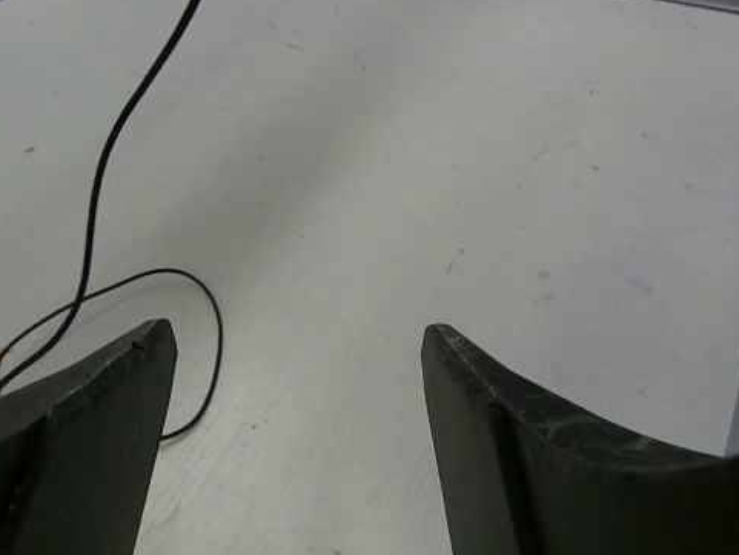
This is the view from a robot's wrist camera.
> Which is closer to where the photo was taken from, pixel column 175, row 159 or pixel column 635, row 403?
Of pixel column 175, row 159 and pixel column 635, row 403, the one in front from the camera's view is pixel column 635, row 403.
> What's the as-the-crow-flies distance from pixel column 507, row 529 to pixel column 0, row 48?
Between pixel column 507, row 529 and pixel column 0, row 48, the distance is 61.8 centimetres.
> Roughly how far is pixel column 635, row 403 from pixel column 652, row 197 in the actual scene?
The straight-line distance between pixel column 635, row 403 and pixel column 652, row 197 is 14.8 centimetres.
> Which one's nearer, pixel column 675, row 291 or pixel column 0, row 48?
Between pixel column 675, row 291 and pixel column 0, row 48, the one closer to the camera is pixel column 675, row 291.
> Give the 3D distance separating pixel column 175, row 159 and pixel column 675, row 291.
Measured point to point, pixel column 175, row 159 and pixel column 675, row 291 are 33.2 centimetres apart.
> Pixel column 715, row 349 vs pixel column 507, row 529, which is nearer the lens?
Looking at pixel column 715, row 349 and pixel column 507, row 529, the camera sits closer to pixel column 507, row 529.
> How much distance separates the camera from pixel column 652, row 197?
Pixel column 652, row 197 is at a depth of 39.3 centimetres.
